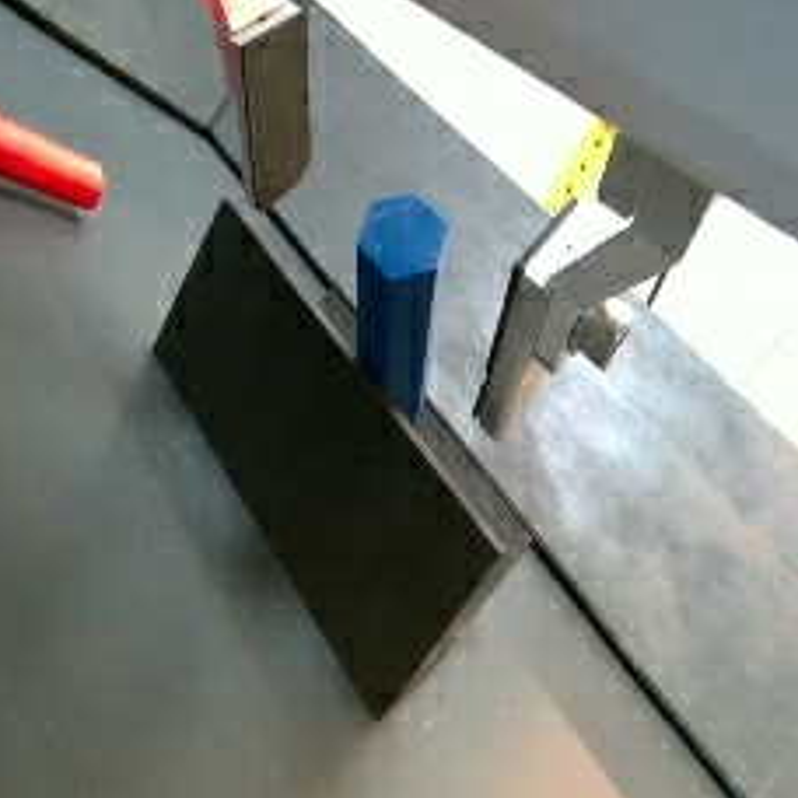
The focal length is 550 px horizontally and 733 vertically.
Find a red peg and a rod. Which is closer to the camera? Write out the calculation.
Red peg: pixel (1, 138), depth ≈ 18.3 cm
Rod: pixel (400, 295), depth ≈ 13.2 cm
Depths: 13.2 < 18.3
Closer: rod
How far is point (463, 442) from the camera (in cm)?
37.4
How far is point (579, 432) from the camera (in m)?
0.382
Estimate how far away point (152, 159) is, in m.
0.348
